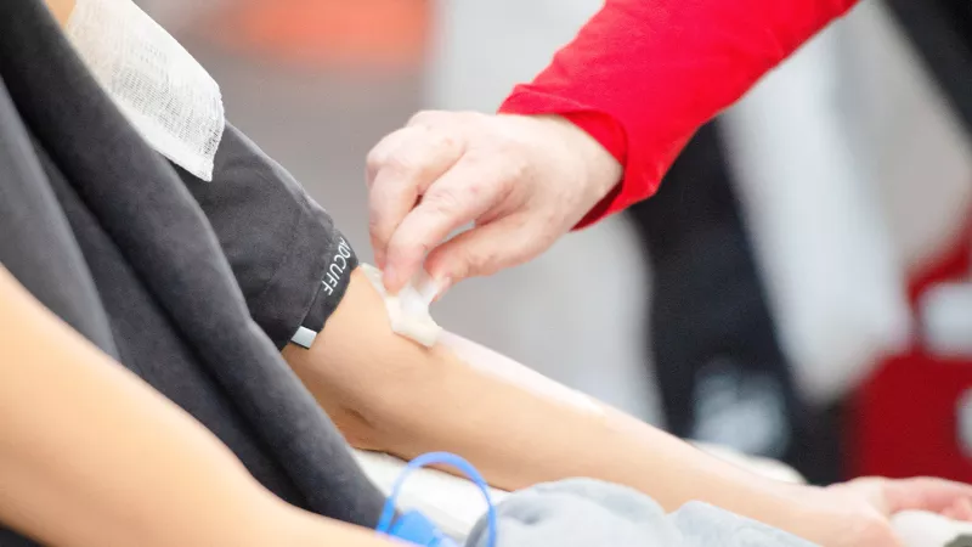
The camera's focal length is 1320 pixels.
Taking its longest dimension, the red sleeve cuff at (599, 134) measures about 99 mm.
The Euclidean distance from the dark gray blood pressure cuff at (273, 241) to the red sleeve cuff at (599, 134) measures 246 mm.
